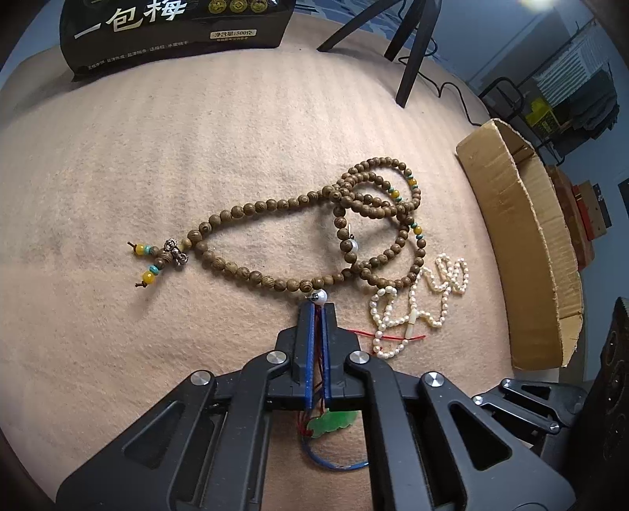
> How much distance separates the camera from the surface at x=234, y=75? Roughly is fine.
16 centimetres
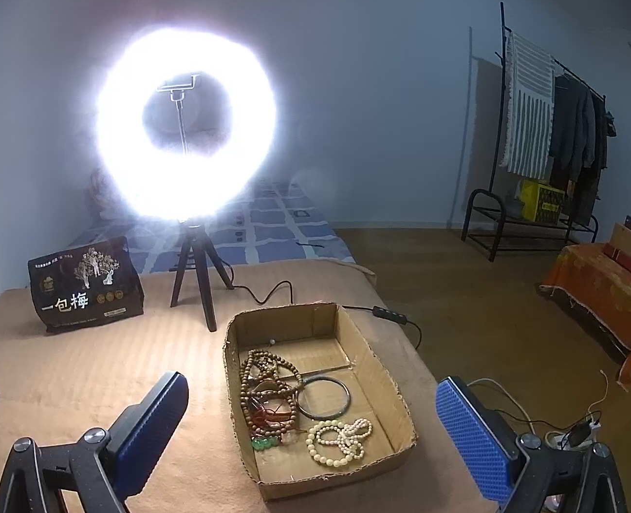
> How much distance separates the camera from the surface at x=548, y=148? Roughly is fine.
150 centimetres
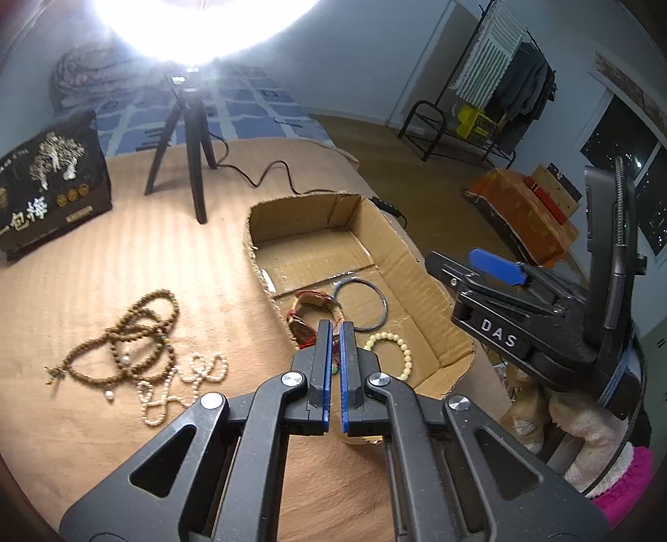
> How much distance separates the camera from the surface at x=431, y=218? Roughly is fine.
116 centimetres
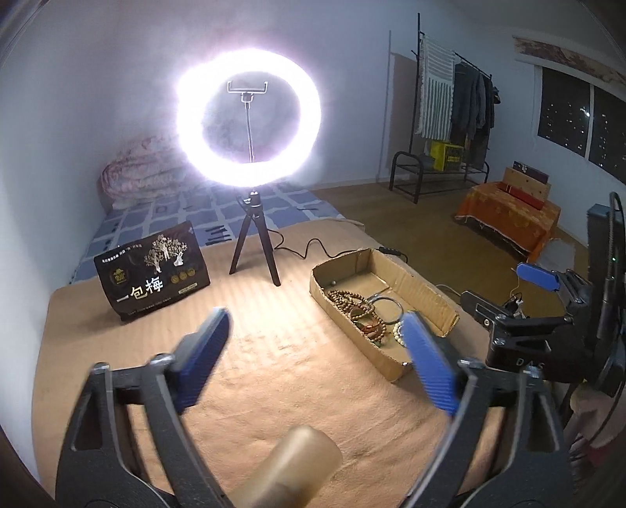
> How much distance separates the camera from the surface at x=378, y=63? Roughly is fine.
162 centimetres
